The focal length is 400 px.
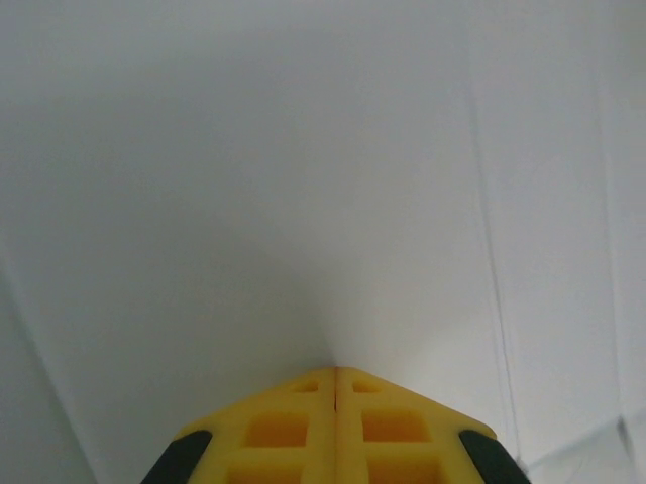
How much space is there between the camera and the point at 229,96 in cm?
7.9

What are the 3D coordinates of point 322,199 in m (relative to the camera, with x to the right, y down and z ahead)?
(-0.001, -0.010, 0.087)

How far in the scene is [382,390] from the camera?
0.254 ft

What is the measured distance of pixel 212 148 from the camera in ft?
0.26

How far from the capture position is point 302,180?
8.5 centimetres

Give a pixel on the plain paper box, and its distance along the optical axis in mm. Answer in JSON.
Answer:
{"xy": [304, 182], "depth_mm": 86}

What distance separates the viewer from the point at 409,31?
86 millimetres

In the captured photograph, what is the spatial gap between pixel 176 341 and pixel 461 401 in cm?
7.7

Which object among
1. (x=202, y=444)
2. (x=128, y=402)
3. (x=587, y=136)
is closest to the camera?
(x=202, y=444)

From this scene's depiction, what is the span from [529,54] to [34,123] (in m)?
0.11

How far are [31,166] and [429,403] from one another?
8.5cm

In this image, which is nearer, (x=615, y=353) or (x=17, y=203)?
(x=17, y=203)

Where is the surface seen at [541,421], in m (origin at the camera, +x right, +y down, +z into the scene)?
(0.064, 0.054, 0.117)

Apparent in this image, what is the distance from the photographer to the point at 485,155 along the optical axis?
0.10 metres

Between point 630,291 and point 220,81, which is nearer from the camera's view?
point 220,81

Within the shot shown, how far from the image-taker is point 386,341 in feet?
0.32

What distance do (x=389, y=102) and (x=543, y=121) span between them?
0.141ft

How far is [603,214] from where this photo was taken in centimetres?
11.0
